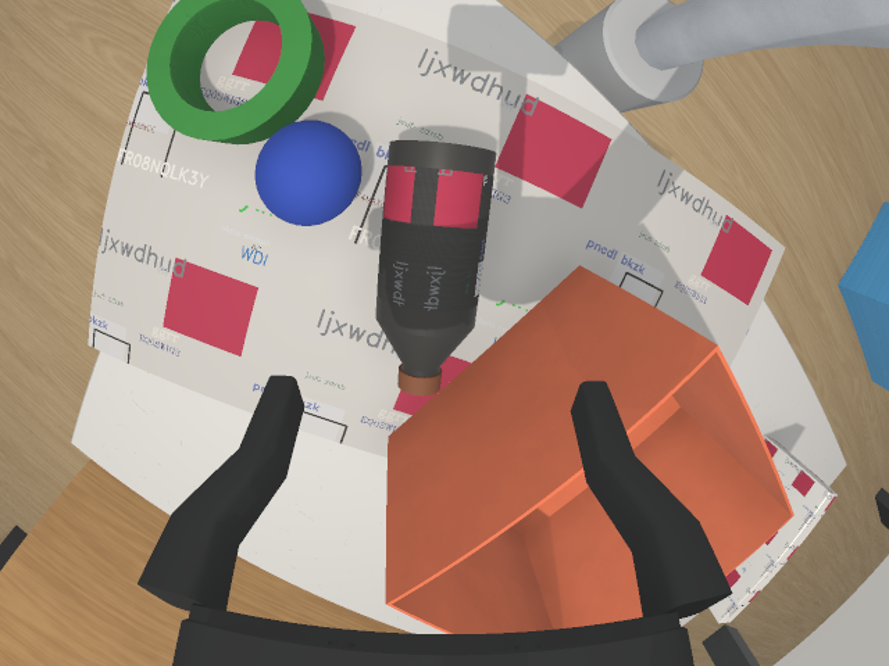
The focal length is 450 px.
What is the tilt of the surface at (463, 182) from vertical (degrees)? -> ~71 deg
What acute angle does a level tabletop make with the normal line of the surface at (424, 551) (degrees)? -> ~0 deg
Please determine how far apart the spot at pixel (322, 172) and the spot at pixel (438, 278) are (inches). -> ~3.5 in
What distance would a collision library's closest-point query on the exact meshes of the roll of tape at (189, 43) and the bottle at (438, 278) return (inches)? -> ~2.5 in
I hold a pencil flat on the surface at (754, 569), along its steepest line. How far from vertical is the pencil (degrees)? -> ~0 deg
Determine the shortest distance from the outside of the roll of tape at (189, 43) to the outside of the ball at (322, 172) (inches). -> ~0.3 in
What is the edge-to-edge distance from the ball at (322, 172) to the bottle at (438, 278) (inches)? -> ~0.6 in
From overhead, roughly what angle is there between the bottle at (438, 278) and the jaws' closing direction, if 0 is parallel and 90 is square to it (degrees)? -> ~85 deg
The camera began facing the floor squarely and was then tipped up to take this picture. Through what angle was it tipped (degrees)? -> ~21 deg
